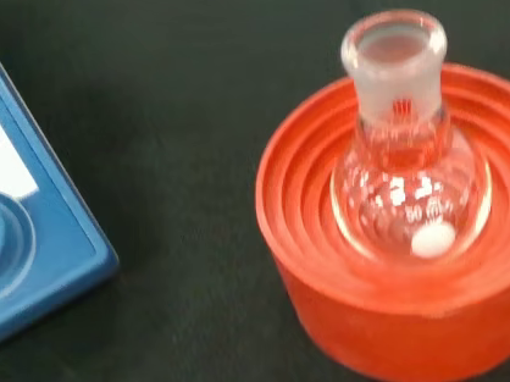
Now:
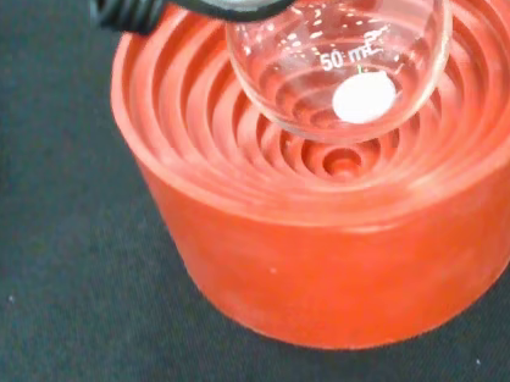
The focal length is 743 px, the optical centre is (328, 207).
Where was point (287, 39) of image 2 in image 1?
[382, 173]
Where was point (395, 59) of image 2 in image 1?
[458, 187]
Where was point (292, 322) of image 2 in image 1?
[380, 365]
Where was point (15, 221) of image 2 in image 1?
[171, 278]
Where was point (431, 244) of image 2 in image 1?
[482, 317]
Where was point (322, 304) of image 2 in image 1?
[404, 354]
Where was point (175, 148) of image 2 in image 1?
[300, 242]
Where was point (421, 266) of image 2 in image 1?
[475, 331]
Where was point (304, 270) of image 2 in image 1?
[392, 333]
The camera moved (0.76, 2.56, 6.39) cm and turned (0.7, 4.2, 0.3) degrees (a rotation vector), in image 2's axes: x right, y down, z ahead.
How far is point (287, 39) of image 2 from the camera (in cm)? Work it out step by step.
Same point in image 1: (382, 173)
Lens distortion: small
Corrected for the turn = (382, 173) rotated by (-0.7, -4.2, -0.3) degrees = (327, 182)
Shift in y = 182 − 39 = 143 px
Pixels from centre = 182 − 207 = -25 px
Depth = (focal length × move down − pixels from centre × move ahead) ÷ shift = (743 × 2.56 − (-25) × 6.39) ÷ 143 = (1902.08 − (-159.75)) ÷ 143 = 2061.83 ÷ 143 = 14.4 cm
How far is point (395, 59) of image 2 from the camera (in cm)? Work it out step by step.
Same point in image 1: (458, 187)
Lens distortion: small
Corrected for the turn = (458, 187) rotated by (-0.7, -4.2, -0.3) degrees = (402, 196)
Shift in y = 196 − 59 = 137 px
Pixels from centre = 196 − 207 = -11 px
Depth = (focal length × move down − pixels from centre × move ahead) ÷ shift = (743 × 2.56 − (-11) × 6.39) ÷ 137 = (1902.08 − (-70.29)) ÷ 137 = 1972.37 ÷ 137 = 14.4 cm
